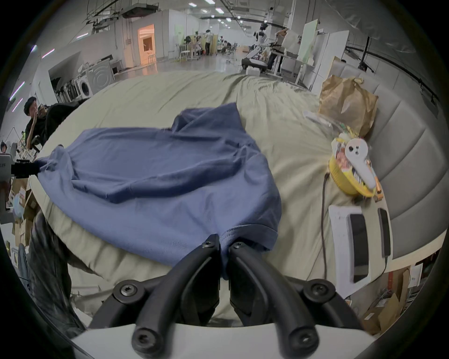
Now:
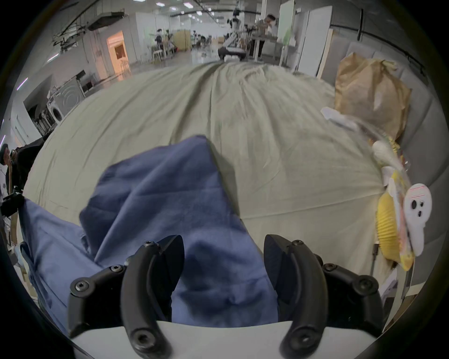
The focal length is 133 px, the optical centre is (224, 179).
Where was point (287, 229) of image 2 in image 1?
[265, 142]
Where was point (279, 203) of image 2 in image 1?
[263, 135]
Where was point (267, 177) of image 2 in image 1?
[259, 127]
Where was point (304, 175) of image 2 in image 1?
[277, 130]
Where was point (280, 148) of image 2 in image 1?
[268, 121]
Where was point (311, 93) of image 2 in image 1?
[301, 103]
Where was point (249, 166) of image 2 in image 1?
[252, 123]
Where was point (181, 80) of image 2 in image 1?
[218, 83]
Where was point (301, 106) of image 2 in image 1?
[288, 108]
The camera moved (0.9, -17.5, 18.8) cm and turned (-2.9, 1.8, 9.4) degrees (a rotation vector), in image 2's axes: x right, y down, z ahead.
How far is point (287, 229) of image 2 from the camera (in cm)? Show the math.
Same point in image 1: (265, 142)
Lens distortion: too large to triangulate
Estimated depth ≈ 12.2 cm
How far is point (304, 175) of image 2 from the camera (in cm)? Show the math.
Same point in image 1: (277, 130)
Lens distortion: too large to triangulate
Estimated depth ≈ 15.6 cm
